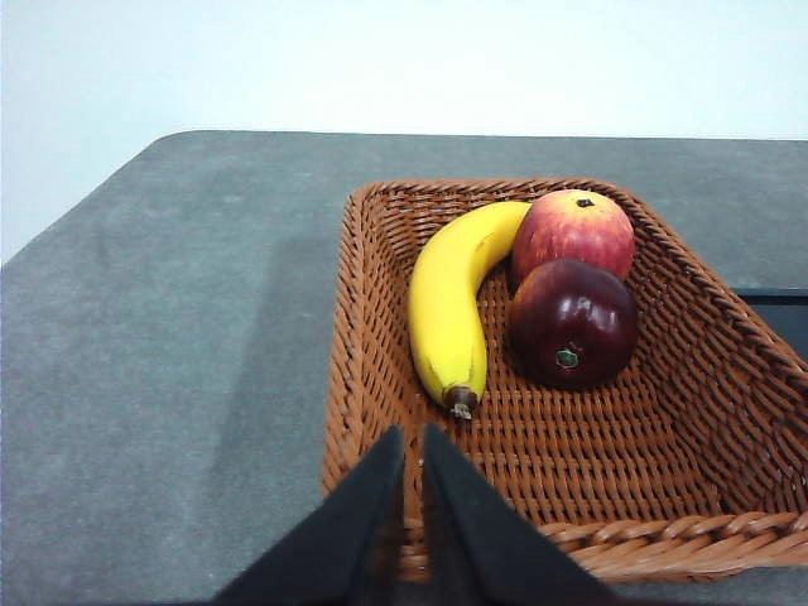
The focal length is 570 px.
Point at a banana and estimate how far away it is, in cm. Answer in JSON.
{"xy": [447, 340], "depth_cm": 28.4}
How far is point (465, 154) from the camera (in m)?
0.670
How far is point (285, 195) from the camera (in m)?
0.550
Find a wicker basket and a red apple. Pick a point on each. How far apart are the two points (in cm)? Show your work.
Wicker basket: at (663, 474), depth ≈ 26.4 cm
Red apple: at (576, 224), depth ≈ 32.9 cm
Gap across the image ≈ 12.5 cm
Depth gap = 32.9 − 26.4 = 6.5 cm
Distance = √(gap across the image² + depth gap²) = √(12.5² + 6.5²) = 14.1 cm
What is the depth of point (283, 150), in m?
0.662
